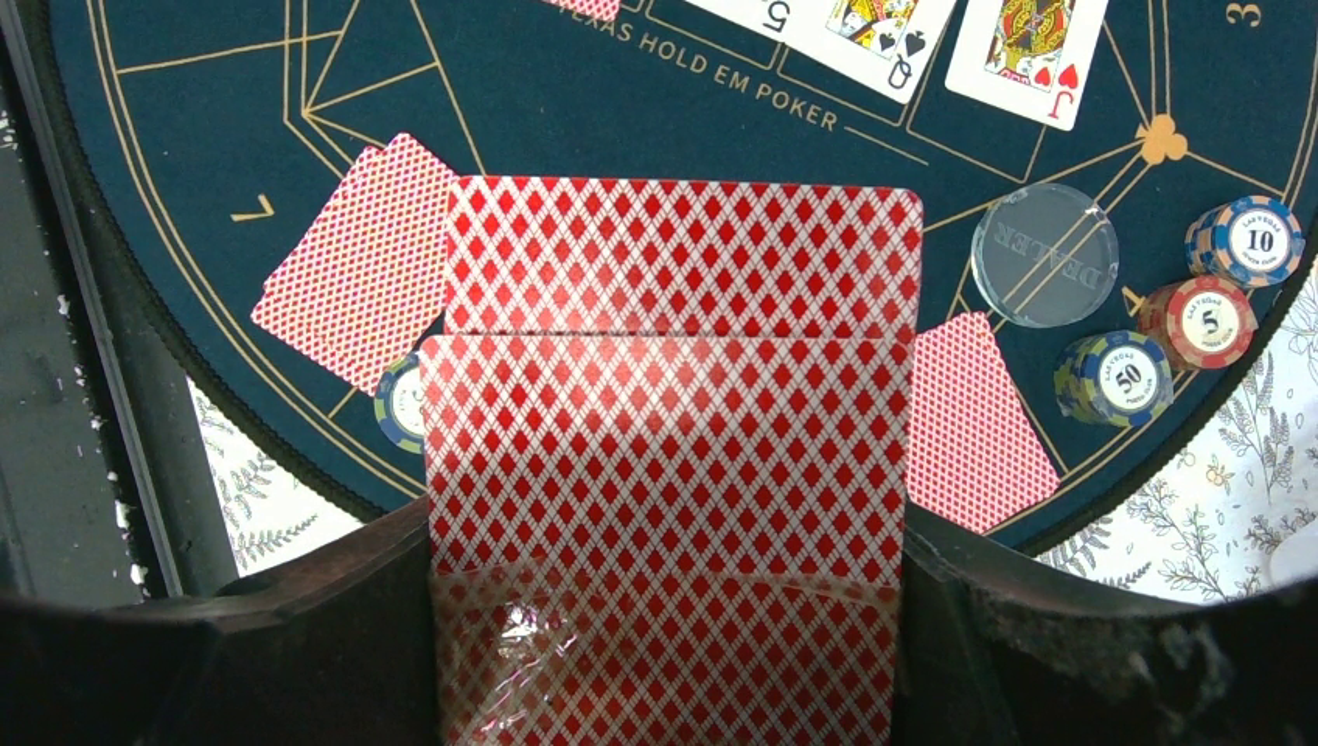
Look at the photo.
1. Would a hand coming straight in from the left edge of the frame pass the slanted card at (1023, 58)'s horizontal position before reaching the red-backed card at (583, 255)'s?
no
2. With y measured upward from the image's bottom edge, which of the red-backed card at (583, 255) or the slanted card at (1023, 58) comes first when sorting by y descending?
the slanted card
3. If this scene were split into depth-ordered layers for compositing, would the layer for the red-backed card at (583, 255) sit above the layer for the slanted card at (1023, 58)?
yes
4. If the slanted card at (1023, 58) should be pushed away from the red-backed card at (583, 255), do the fingers go on its left or right side in the camera image?
left
